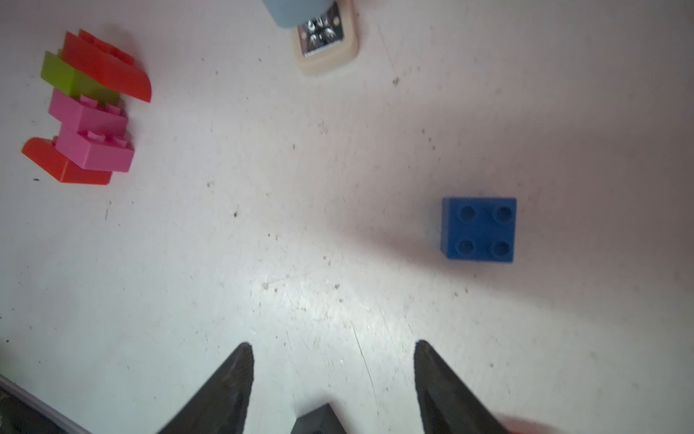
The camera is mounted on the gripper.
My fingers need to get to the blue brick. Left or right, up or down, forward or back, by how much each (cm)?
7.4 to the right, 2.6 up, 4.9 forward
